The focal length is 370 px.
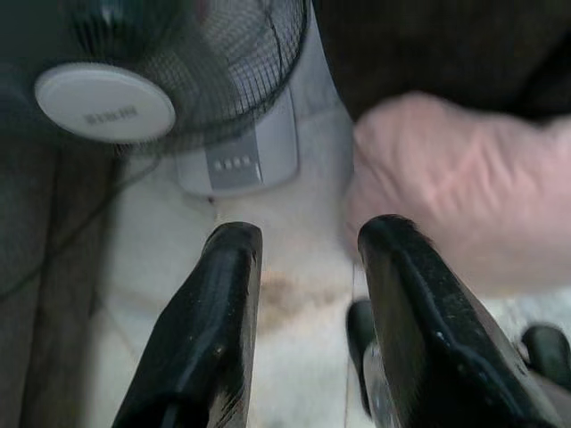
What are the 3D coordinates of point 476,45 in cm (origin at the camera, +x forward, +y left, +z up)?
(30.3, -15.8, 14.0)

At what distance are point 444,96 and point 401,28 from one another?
113 mm

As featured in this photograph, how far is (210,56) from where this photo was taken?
1.095ft

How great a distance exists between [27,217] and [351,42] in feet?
1.393

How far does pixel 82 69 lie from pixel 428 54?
28.6cm

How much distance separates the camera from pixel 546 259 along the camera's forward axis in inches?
15.86

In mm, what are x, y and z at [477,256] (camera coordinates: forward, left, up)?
(417, -218, -50)

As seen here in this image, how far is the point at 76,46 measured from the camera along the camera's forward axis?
0.264 m

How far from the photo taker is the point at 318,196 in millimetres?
655

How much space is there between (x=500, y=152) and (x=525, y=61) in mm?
81

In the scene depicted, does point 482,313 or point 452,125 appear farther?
point 452,125

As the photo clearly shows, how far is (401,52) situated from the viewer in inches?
13.19

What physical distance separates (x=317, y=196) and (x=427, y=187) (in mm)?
299

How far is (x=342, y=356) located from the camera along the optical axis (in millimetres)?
610

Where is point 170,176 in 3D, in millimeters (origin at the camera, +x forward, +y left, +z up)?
(704, 227, 71)

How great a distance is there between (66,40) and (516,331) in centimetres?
69.4

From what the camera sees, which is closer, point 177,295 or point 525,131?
point 177,295

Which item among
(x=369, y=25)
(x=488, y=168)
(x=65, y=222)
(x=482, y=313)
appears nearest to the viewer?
(x=482, y=313)

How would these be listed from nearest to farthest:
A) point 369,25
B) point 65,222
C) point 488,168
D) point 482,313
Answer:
point 482,313 → point 369,25 → point 488,168 → point 65,222

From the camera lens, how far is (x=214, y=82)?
1.134ft

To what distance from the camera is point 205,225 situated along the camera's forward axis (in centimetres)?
67.8

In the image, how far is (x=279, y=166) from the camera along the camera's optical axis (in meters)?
0.645

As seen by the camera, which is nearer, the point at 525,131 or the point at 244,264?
the point at 244,264
